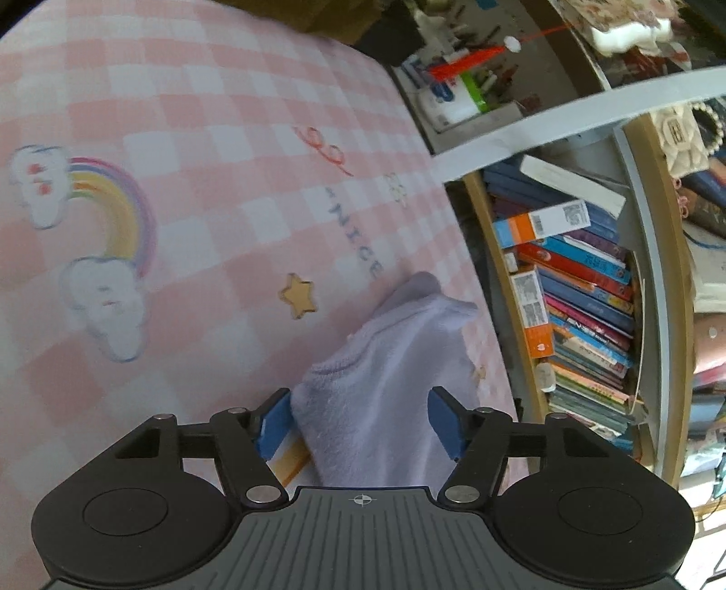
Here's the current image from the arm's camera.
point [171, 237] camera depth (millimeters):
125
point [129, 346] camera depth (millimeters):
103
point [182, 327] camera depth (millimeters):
123
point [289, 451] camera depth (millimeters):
149
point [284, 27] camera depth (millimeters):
222
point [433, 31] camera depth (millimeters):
437
